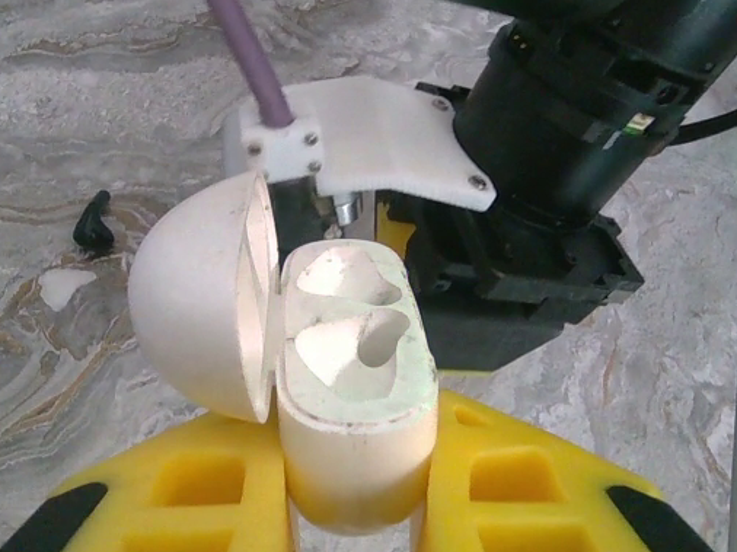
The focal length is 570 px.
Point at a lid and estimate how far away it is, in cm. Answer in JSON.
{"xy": [204, 267], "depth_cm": 6.6}
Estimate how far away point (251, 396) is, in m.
0.066
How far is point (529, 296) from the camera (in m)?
0.161
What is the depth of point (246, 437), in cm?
7.2
